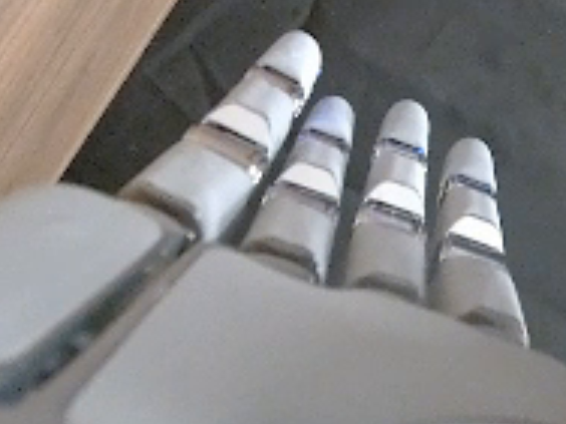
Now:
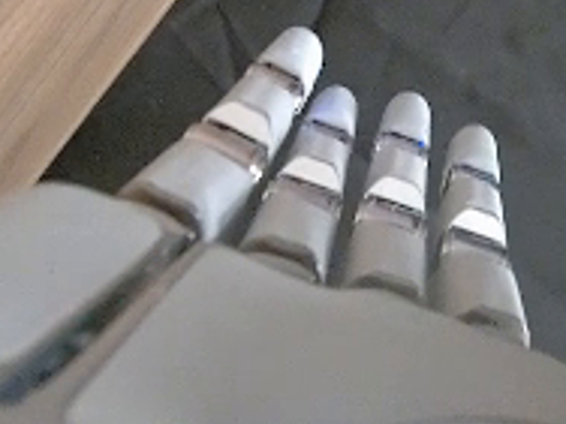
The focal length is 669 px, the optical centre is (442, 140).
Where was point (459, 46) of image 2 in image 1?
[438, 66]
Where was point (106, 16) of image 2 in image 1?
[74, 71]
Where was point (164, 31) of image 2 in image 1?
[137, 78]
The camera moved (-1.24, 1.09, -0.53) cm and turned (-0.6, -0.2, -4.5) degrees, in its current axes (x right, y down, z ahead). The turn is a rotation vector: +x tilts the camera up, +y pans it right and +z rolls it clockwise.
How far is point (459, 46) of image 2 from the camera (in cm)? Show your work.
Same point in image 1: (438, 66)
Lens distortion: small, but non-square pixels can throw off triangulation
Depth: about 55.0 cm
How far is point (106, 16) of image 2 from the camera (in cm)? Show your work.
Same point in image 1: (74, 71)
Lens distortion: small, but non-square pixels can throw off triangulation
Depth: about 42.5 cm
